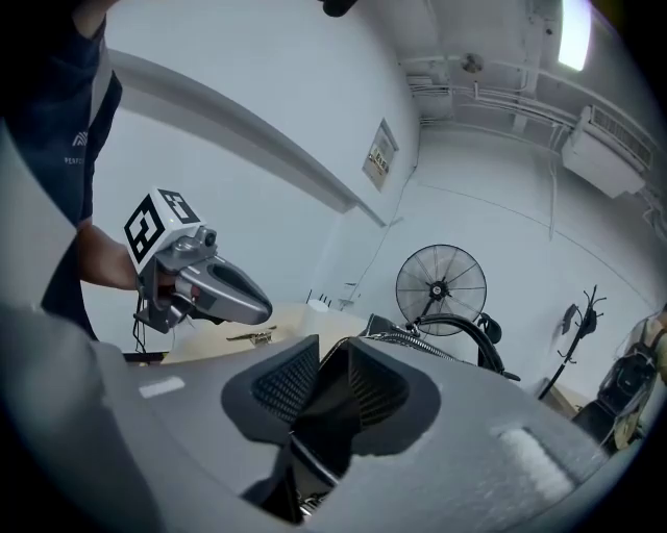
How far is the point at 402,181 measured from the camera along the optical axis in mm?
1665

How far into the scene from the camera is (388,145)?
1.268 metres

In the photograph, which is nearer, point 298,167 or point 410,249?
point 298,167

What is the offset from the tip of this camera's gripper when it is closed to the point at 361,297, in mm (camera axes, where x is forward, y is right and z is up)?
(1767, 331, -400)

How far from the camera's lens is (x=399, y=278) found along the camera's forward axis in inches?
55.31

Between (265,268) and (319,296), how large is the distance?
662 mm

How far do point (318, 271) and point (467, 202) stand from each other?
1735 mm

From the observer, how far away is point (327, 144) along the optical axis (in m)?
0.803

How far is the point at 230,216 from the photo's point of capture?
2.411 feet

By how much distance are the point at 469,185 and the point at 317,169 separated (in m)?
1.668

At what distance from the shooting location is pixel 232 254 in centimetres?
81.9

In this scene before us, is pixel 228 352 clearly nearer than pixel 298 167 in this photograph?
Yes

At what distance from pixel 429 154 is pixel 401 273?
62.23 inches

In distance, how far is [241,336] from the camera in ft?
1.277

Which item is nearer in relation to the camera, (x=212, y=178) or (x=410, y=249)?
(x=212, y=178)

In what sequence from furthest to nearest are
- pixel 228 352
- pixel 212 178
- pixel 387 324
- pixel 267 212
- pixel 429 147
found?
pixel 429 147 → pixel 267 212 → pixel 212 178 → pixel 228 352 → pixel 387 324

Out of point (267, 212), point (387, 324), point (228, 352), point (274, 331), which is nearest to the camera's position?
point (387, 324)

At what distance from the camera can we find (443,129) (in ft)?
4.821

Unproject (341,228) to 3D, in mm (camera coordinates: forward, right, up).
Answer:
(1362, 59, 279)

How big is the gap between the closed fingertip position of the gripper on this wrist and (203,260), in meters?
0.175

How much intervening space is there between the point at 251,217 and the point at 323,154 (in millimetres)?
552

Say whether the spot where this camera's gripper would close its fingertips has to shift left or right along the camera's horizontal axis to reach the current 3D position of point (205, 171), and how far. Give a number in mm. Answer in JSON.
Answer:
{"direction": "left", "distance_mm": 600}

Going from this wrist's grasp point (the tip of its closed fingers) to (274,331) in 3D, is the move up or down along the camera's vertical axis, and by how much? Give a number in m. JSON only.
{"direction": "down", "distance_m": 0.184}

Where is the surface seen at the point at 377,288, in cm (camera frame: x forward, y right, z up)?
(178.1, 50.4, -33.5)

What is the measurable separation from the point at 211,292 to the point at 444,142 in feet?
8.362

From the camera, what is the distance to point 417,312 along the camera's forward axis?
1.284 meters

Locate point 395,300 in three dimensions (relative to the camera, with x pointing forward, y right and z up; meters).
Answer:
(1.654, 0.677, -0.447)
